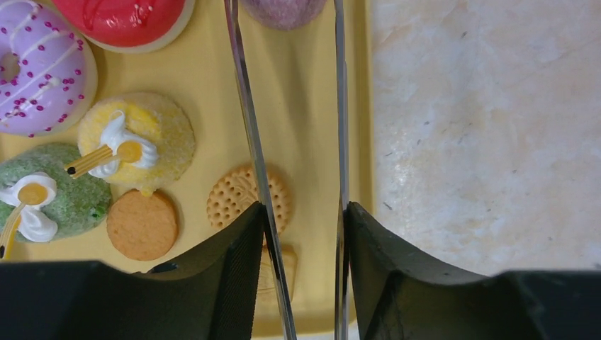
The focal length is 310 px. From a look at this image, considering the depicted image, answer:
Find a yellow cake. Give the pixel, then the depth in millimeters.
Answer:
(135, 138), 147 millimeters

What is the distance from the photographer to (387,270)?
0.07m

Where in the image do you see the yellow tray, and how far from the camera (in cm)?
(305, 127), 18.1 cm

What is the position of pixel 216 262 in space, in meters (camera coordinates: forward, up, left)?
(0.077, -0.023, 0.022)

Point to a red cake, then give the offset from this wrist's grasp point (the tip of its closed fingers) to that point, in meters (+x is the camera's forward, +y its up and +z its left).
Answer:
(121, 17), offset (-0.008, 0.091, 0.086)

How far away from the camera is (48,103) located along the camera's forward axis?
145mm

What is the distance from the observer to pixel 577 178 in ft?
0.64

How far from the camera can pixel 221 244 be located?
3.63 inches

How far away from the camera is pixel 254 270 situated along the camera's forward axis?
0.11 metres

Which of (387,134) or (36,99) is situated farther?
(387,134)

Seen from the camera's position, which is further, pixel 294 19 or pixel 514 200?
pixel 514 200

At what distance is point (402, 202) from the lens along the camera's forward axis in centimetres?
19.3

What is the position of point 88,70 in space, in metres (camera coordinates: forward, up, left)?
(0.155, 0.051, 0.111)

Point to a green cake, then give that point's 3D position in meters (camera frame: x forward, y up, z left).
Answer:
(49, 202), at (0.152, -0.016, 0.128)

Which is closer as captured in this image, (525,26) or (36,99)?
(36,99)

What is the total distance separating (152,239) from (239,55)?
12.0 centimetres

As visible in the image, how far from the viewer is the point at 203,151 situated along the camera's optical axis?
18.1 cm

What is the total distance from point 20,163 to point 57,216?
0.03 meters

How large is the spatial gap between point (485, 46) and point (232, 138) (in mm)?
160

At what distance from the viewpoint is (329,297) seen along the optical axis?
0.652 ft

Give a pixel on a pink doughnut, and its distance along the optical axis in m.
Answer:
(36, 67), 0.140 m

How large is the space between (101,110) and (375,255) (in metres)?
0.14
